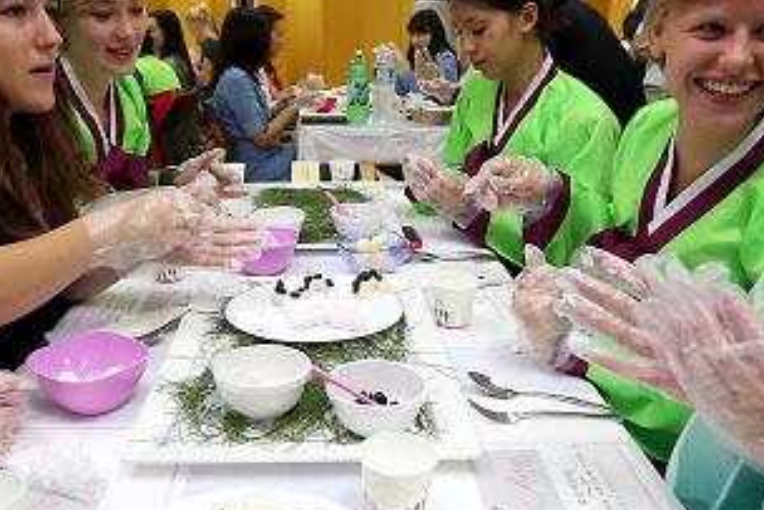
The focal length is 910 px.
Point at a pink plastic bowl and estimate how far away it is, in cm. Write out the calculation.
Pixel: (89, 370)
Opposite edges: (36, 375), (144, 365)
Apparent size = √((144 − 36)² + (375 − 365)²) = 108 px
Physical size ≈ 11.4 cm
Distance = focal length × physical size / apparent size = 910 × 11.4 / 108 = 96.1 cm
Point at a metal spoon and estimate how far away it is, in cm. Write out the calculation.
Pixel: (529, 393)
Opposite edges: (466, 375), (609, 408)
Apparent size = √((609 − 466)² + (408 − 375)²) = 147 px
Physical size ≈ 15.5 cm
Distance = focal length × physical size / apparent size = 910 × 15.5 / 147 = 96.0 cm
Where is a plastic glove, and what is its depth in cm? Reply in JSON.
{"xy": [717, 363], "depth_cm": 74.3}
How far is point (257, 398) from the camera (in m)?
0.882
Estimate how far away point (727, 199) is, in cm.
109.2
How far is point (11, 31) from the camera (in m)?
1.174
